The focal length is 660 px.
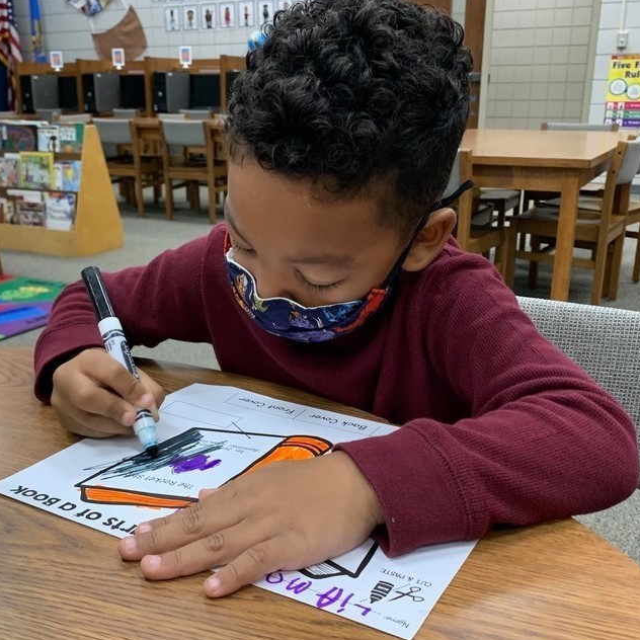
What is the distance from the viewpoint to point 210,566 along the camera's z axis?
0.45 m

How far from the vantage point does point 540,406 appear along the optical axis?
57 cm

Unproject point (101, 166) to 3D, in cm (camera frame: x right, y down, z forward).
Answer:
(-125, -88, 378)

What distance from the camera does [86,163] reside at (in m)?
3.66

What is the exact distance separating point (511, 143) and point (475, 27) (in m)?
3.78

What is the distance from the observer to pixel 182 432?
2.18ft

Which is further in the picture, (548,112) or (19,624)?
(548,112)

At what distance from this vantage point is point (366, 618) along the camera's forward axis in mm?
412

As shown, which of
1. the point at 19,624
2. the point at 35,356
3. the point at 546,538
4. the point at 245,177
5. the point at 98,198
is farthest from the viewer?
the point at 98,198

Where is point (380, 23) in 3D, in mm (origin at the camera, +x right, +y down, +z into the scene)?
(55, -269, 598)

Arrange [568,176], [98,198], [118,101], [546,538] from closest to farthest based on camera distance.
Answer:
[546,538] < [568,176] < [98,198] < [118,101]

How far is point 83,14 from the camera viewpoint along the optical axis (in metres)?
7.39

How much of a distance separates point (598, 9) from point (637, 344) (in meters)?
5.42

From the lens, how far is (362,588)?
44 centimetres

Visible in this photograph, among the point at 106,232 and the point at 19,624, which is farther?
the point at 106,232

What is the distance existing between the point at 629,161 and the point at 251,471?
2631mm

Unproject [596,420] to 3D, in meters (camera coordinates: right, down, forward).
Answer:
(0.24, 0.09, 0.57)

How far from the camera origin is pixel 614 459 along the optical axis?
0.55 m

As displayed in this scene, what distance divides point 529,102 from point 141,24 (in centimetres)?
417

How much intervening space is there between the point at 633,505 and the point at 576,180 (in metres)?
1.17

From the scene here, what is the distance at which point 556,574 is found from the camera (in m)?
0.45

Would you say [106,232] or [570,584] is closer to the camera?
[570,584]

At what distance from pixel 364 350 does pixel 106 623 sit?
1.54 ft
